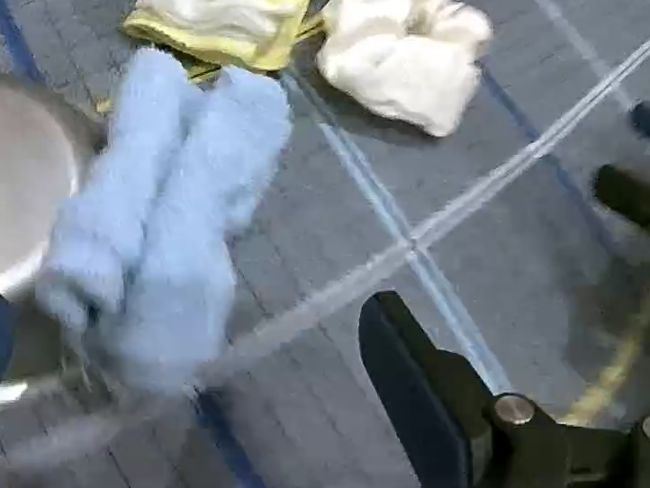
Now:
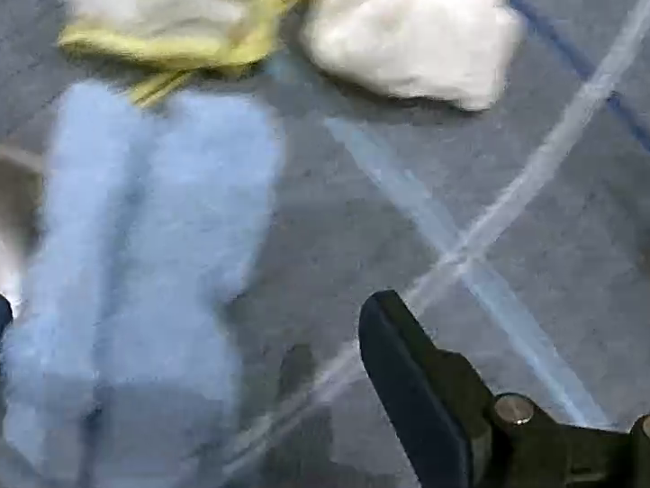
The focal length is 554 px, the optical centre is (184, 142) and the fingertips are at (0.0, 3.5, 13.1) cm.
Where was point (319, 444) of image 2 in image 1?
[286, 372]
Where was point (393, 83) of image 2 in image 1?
[375, 103]
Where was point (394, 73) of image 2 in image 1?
[377, 95]
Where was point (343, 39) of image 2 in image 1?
[343, 63]
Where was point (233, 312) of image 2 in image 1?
[232, 248]
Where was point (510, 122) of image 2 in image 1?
[462, 154]
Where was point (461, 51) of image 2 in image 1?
[431, 89]
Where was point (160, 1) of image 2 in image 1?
[213, 7]
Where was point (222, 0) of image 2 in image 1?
[261, 16]
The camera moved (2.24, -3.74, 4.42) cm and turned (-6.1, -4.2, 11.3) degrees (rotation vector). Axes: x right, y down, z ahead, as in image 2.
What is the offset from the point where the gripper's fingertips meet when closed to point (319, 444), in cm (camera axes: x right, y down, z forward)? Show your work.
Same point in image 1: (286, 372)
Lens distortion: too large to triangulate
Depth ≈ 14.2 cm
Right of the camera ≈ 3.9 cm
Down from the camera ≈ 8.9 cm
From the fingertips = (right, down, depth) − fingertips = (3.9, 8.9, 14.2) − (0.0, 3.5, 13.1) = (3.9, 5.4, 1.1) cm
Is that point where the fingertips would close? no
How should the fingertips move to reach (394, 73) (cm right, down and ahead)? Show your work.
Same point in image 1: (377, 95)
Lens distortion: small
Corrected for the turn = (377, 95) rotated by (6.1, 4.2, -11.3) degrees = (408, -10)
Disparity in y = -10 − 73 = -83 px
Pixels from centre = -10 − 142 = -152 px
Depth = (focal length × move down − pixels from centre × move ahead) / disparity = (554 × (-3.74) − (-152) × 4.42) / (-83) = (-2071.96 − (-671.84)) / (-83) = -1400.12 / (-83) = 16.9 cm
Right of the camera ≈ 6.8 cm
Down from the camera ≈ -2.2 cm
From the fingertips = (right, down, depth) − fingertips = (6.8, -2.2, 16.9) − (0.0, 3.5, 13.1) = (6.8, -5.7, 3.8) cm
Is that point where the fingertips would close? no
